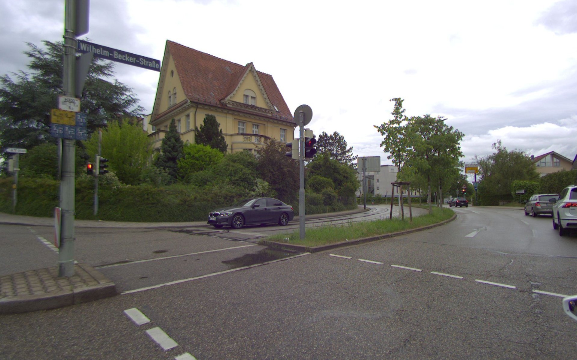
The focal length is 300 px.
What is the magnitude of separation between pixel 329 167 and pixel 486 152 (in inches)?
1092

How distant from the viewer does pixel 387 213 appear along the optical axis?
42.9ft

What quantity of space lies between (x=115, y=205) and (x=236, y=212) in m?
6.57

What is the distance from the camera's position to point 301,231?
816 cm

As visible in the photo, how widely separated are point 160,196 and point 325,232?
1176cm

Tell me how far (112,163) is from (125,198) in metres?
4.78

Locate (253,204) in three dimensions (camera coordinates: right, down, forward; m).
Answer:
(-1.74, 1.01, 13.95)

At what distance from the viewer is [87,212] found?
47.4 feet

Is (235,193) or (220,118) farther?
(220,118)

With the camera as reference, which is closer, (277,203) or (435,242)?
(435,242)

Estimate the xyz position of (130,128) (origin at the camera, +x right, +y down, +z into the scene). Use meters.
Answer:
(-10.79, -3.47, 19.93)

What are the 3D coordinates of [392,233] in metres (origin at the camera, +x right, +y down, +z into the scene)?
(3.41, 1.65, 9.95)

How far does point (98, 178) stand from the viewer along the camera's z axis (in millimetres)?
14945

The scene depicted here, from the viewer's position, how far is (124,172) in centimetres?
1991

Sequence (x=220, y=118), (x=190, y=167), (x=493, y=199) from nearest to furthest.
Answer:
(x=190, y=167) < (x=220, y=118) < (x=493, y=199)

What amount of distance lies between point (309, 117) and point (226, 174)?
1413cm

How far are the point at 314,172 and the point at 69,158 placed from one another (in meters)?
32.3

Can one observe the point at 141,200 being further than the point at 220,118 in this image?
No

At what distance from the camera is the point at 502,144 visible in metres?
48.7

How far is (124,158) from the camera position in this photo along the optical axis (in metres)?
19.2

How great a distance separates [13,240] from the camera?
7.58m

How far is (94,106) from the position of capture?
2849 cm

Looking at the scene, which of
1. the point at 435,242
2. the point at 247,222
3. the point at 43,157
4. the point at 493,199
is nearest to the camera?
the point at 435,242
